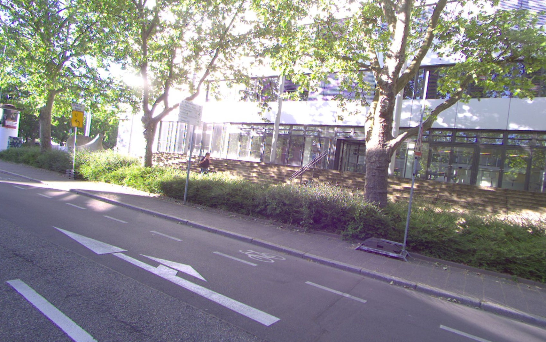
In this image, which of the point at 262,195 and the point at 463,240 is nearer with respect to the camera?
the point at 463,240

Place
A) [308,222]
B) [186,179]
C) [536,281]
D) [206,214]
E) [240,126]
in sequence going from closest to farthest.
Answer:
[536,281] → [308,222] → [206,214] → [186,179] → [240,126]

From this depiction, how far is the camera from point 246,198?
10548mm

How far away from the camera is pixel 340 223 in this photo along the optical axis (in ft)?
27.8

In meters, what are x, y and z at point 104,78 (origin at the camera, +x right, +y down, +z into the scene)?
(-11.46, -6.04, 21.79)

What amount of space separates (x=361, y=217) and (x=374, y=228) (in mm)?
420

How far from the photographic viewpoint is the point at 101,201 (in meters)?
10.8

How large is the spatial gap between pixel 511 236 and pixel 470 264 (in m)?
1.51

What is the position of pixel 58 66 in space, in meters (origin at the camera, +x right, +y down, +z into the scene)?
(-13.09, -6.10, 19.61)

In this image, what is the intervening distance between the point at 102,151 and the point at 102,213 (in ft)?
38.1

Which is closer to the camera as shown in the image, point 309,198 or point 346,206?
point 346,206

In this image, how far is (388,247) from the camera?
7.07 m

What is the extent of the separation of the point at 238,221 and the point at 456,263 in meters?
5.76

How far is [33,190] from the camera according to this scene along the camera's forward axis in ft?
36.8

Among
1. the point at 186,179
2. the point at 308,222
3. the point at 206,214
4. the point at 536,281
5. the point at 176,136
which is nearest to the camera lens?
the point at 536,281

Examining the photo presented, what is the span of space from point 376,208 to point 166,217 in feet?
19.3

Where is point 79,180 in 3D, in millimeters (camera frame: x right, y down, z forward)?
(-9228, 453, 15211)

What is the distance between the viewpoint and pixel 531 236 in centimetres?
730

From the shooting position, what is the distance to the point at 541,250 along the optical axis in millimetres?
6516

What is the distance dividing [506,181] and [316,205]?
17.3 m

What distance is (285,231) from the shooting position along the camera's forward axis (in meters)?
8.89

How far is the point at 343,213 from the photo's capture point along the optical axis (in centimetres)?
836

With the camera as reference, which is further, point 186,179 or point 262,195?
point 186,179
